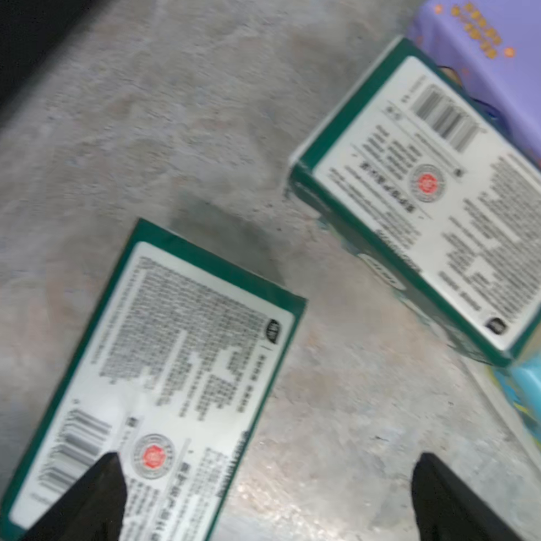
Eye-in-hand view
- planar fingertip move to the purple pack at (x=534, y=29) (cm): right: 13.6, up: 9.9
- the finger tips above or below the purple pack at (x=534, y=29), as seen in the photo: below
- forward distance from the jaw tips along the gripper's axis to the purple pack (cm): 15.4
